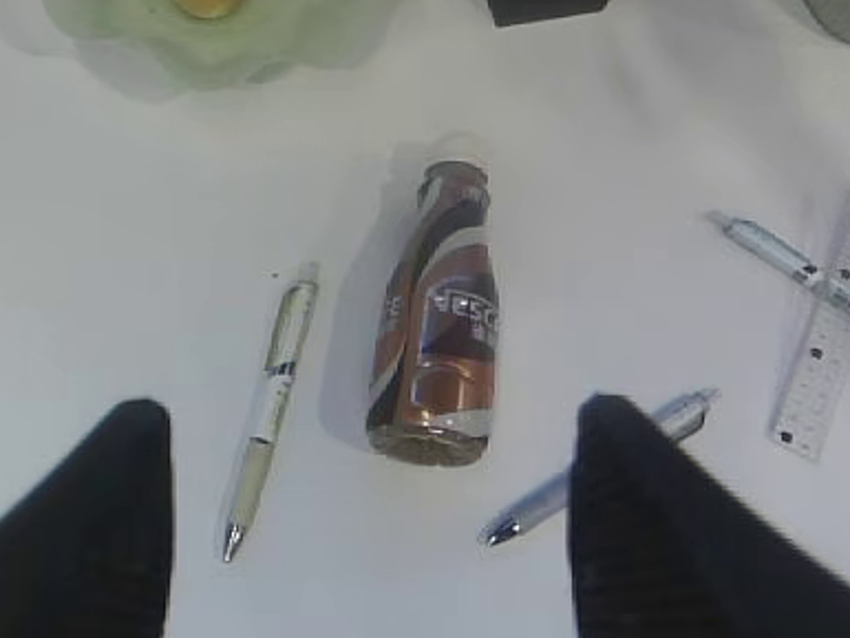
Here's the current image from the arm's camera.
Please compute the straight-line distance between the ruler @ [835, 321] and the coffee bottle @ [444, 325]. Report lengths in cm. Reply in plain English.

The distance separating the ruler @ [835, 321] and the coffee bottle @ [444, 325] is roughly 23.9 centimeters.

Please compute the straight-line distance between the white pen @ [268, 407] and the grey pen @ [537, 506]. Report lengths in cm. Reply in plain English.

The distance separating the white pen @ [268, 407] and the grey pen @ [537, 506] is roughly 13.6 centimeters.

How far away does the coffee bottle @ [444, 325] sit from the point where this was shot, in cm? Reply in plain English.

Along the camera's viewing axis, the coffee bottle @ [444, 325] is 49.4 centimeters out.

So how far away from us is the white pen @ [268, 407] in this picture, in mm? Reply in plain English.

The distance between the lens and the white pen @ [268, 407] is 514 millimeters.

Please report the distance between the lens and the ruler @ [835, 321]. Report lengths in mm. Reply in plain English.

The distance from the camera to the ruler @ [835, 321] is 590 millimeters.

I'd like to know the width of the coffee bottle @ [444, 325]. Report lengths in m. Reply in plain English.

The coffee bottle @ [444, 325] has a width of 0.054 meters.

